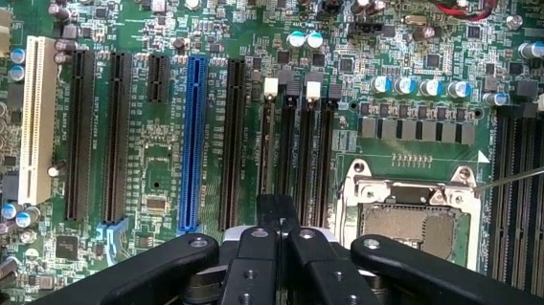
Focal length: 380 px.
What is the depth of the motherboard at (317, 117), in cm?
20.3
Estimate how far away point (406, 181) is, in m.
0.196
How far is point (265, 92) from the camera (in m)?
0.183
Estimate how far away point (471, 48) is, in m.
0.199
